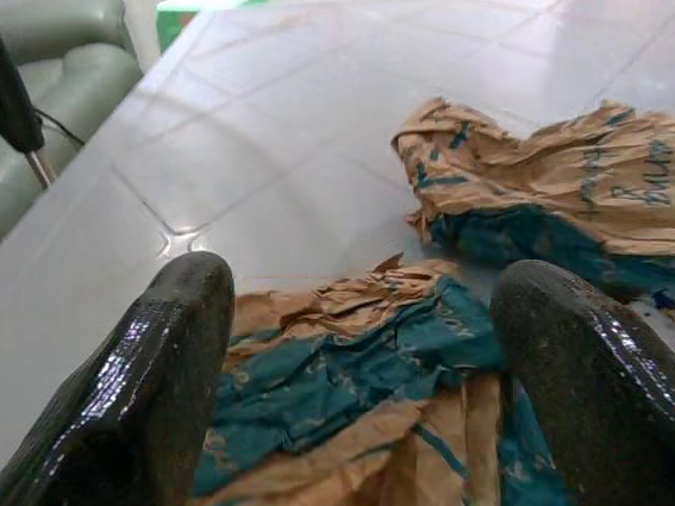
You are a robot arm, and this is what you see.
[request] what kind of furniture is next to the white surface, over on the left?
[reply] a padded couch or armchair
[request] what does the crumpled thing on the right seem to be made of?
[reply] it looks like it's made of thin, wrinkled brown paper with printing on it.
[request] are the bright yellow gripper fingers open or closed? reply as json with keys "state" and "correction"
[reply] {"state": "open", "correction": "the fingers are black, not bright yellow"}
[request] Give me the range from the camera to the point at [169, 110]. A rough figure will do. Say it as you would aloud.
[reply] thirty-six centimetres
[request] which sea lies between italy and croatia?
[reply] the adriatic sea
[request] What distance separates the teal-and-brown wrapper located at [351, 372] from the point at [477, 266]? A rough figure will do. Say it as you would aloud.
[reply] eight centimetres
